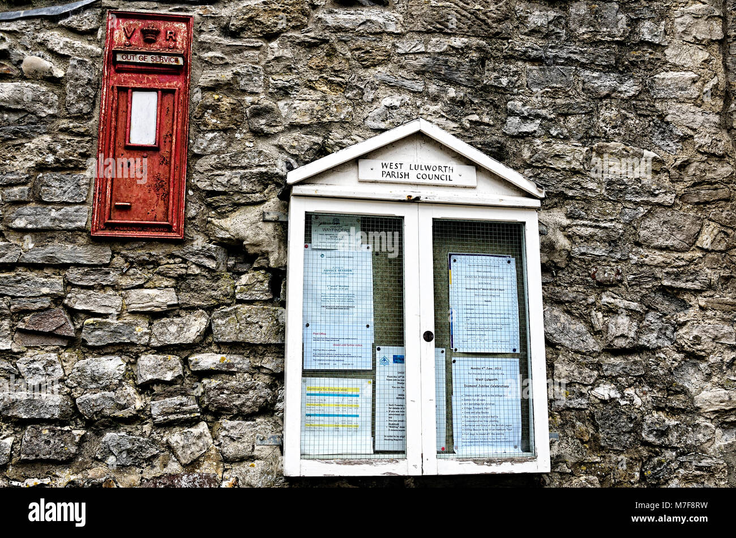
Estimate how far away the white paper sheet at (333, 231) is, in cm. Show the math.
Edge pixels: (311, 231), (360, 231)
Actual size ≈ 24.4 cm
Apparent size = 360 − 311 = 49 px
Focal length ≈ 620 px
Distance = focal length × actual size ÷ apparent size = 620 × 24.4 ÷ 49 = 308.7 cm
